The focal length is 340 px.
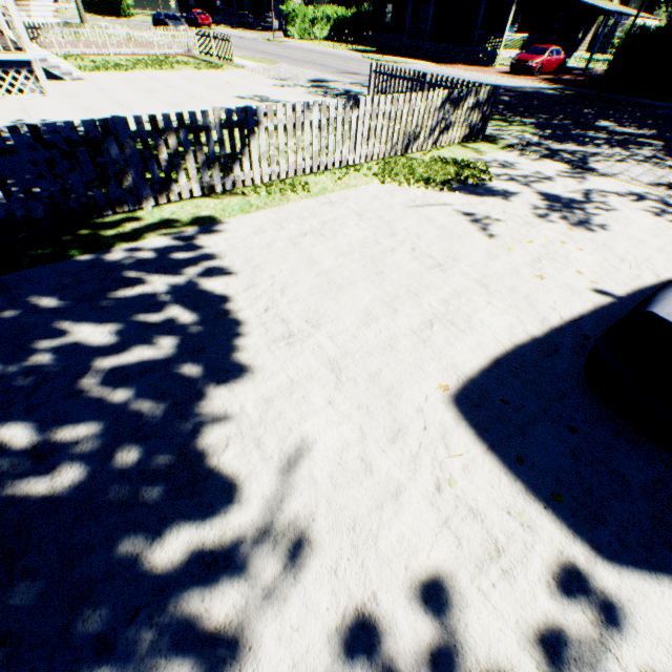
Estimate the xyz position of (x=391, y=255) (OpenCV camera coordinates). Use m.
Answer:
(0.80, -1.17, 4.89)

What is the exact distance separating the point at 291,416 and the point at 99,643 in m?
1.69

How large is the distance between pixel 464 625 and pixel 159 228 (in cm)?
569

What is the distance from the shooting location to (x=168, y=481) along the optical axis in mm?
2422

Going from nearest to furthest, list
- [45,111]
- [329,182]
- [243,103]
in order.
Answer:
[329,182], [45,111], [243,103]

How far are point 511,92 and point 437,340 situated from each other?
20.4 meters

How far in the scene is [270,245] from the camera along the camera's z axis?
4906 millimetres

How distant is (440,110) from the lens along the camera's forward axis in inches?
326

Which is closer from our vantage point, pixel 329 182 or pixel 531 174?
pixel 329 182

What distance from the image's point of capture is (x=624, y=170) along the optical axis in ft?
27.9

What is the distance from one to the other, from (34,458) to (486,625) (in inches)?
128

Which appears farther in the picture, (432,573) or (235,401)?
(235,401)

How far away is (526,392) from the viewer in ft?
10.5

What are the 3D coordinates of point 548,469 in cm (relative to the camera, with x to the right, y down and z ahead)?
(168, 106, 265)

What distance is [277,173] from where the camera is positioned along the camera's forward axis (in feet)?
23.1

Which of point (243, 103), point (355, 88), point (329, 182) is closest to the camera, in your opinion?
point (329, 182)

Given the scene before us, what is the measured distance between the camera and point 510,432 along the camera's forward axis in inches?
113

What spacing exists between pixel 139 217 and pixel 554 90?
23.2 meters

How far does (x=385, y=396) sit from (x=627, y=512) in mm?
1925

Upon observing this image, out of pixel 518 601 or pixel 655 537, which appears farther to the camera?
pixel 655 537

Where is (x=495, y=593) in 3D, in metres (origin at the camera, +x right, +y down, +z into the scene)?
(0.97, 1.57, 2.05)

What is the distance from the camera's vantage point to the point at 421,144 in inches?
336

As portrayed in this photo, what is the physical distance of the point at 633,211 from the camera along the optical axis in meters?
6.65
